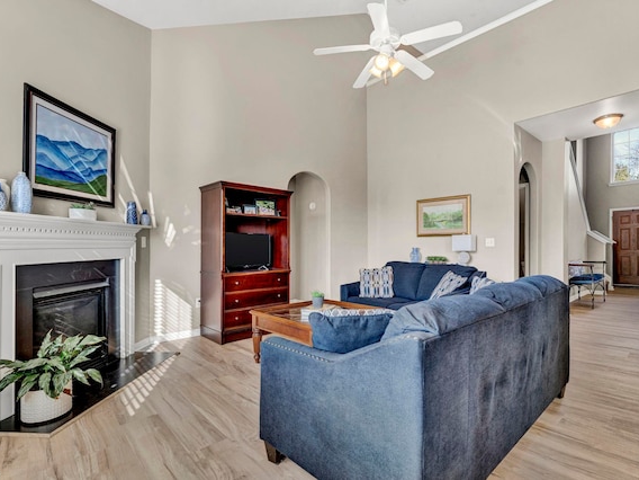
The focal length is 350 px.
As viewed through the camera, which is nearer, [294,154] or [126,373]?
[126,373]

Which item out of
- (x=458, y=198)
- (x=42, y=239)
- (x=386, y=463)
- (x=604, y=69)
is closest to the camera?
(x=386, y=463)

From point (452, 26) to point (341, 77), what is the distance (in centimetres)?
348

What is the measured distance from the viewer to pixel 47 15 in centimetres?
290

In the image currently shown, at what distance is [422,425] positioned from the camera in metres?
1.22

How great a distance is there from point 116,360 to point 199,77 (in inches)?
135

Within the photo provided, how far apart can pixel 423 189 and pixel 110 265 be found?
180 inches

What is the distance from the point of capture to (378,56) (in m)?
3.28

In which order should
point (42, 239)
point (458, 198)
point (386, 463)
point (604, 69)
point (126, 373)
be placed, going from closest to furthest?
1. point (386, 463)
2. point (42, 239)
3. point (126, 373)
4. point (604, 69)
5. point (458, 198)

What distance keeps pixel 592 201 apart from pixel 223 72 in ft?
34.1

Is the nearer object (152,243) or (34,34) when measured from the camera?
(34,34)

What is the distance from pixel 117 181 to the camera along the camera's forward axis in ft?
12.2

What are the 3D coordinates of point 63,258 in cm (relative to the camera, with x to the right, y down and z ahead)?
(-205, 15, 287)

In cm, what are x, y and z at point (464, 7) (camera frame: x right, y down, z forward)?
(203, -325, 491)

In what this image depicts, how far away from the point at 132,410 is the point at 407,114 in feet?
18.6

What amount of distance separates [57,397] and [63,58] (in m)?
2.70

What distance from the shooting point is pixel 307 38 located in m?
5.52

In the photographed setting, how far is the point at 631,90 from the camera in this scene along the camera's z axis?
12.8 feet

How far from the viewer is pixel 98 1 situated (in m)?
3.42

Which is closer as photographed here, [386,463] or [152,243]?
[386,463]

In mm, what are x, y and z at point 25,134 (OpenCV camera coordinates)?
(-2164, -775, 2645)

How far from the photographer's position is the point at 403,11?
5273mm

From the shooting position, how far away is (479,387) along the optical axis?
152 centimetres
